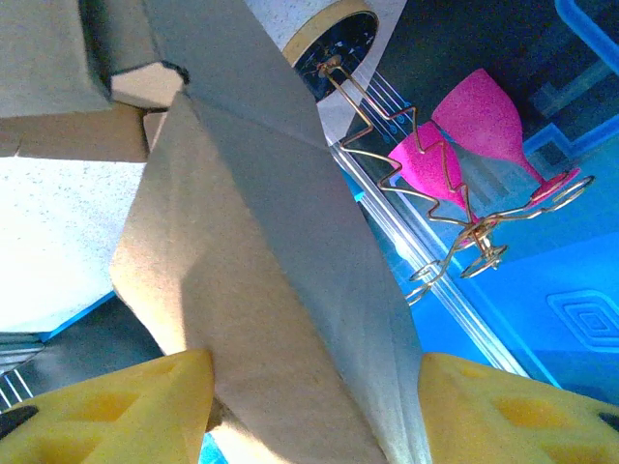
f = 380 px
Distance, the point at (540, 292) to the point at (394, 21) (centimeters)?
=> ~49.8 cm
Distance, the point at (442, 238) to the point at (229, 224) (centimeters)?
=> ~75.7 cm
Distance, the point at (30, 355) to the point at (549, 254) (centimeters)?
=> ~92.6 cm
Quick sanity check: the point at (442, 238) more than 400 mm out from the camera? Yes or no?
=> yes
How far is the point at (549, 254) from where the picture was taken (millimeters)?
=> ~570 mm
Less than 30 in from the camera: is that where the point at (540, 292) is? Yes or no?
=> yes
